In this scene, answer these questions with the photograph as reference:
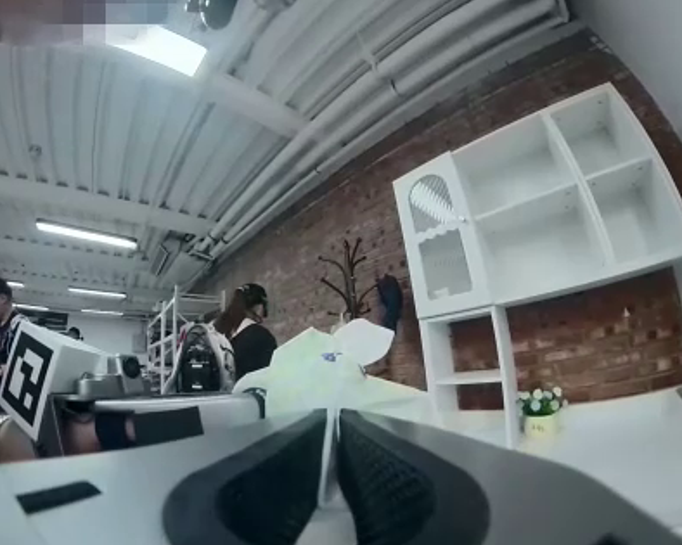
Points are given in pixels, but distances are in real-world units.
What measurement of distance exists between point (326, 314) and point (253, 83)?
173.9 cm

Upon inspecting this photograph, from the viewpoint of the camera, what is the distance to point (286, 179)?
2.050 meters

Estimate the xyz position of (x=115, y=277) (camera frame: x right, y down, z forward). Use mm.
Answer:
(-3787, 53, 3563)

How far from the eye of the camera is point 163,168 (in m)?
2.209

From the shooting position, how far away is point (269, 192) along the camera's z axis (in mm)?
2211

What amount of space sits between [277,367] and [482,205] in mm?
1264

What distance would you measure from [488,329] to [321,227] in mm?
1433

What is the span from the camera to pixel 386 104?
4.715 feet

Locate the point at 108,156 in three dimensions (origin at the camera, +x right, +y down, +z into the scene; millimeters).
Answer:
(-2185, -1126, 1866)

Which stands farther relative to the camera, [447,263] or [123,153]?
[123,153]

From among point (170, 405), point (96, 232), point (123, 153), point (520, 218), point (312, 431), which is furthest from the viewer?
point (96, 232)

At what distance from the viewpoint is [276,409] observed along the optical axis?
0.130 meters

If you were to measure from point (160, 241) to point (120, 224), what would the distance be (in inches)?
24.80

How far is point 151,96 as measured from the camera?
4.823 feet

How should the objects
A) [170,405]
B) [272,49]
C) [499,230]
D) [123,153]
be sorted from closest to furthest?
1. [170,405]
2. [499,230]
3. [272,49]
4. [123,153]

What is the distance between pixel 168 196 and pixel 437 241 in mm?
2971

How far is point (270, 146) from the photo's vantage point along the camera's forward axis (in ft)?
7.147

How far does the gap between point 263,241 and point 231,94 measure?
153.7 cm

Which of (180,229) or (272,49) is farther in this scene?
(180,229)

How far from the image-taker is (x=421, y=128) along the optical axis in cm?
153.7

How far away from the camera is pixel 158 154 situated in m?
2.033

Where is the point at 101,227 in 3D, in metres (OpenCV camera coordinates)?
(-3.259, -0.650, 2.790)

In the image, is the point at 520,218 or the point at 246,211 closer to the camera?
the point at 520,218
